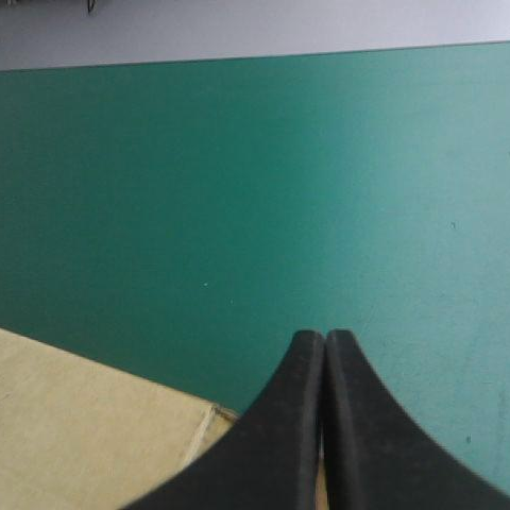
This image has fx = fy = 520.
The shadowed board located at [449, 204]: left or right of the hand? Right
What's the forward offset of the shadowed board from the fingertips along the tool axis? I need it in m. 0.346 meters
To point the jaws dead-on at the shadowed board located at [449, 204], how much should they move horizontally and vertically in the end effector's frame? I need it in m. Right: 0.116 meters / down: 0.072 meters
